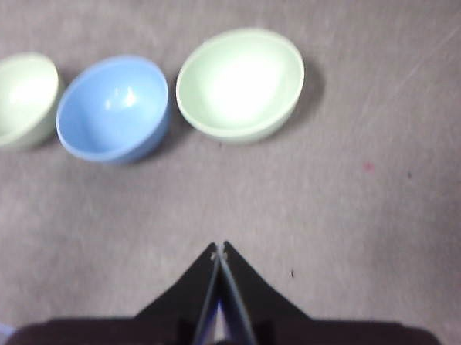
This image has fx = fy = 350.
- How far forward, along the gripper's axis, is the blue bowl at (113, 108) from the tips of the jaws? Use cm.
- About 34 centimetres
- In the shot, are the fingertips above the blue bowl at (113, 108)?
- No
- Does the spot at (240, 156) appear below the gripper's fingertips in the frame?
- No
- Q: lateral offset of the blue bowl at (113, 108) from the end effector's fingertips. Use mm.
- Left 136 millimetres
